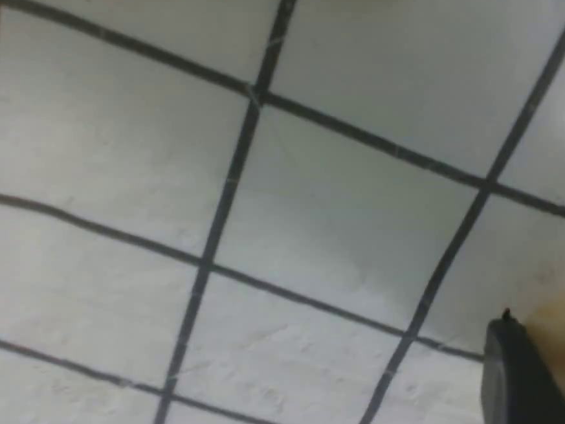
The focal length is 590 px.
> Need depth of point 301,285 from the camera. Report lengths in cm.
The depth is 13.0 cm.
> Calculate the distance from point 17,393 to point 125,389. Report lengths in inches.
Straight line: 1.1 in.
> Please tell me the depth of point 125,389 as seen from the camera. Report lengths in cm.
Point 125,389 sits about 14.8 cm away.
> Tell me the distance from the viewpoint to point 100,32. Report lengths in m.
About 0.112 m.
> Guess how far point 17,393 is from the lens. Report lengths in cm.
Depth: 15.2 cm.
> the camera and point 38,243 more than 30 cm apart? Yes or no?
No.
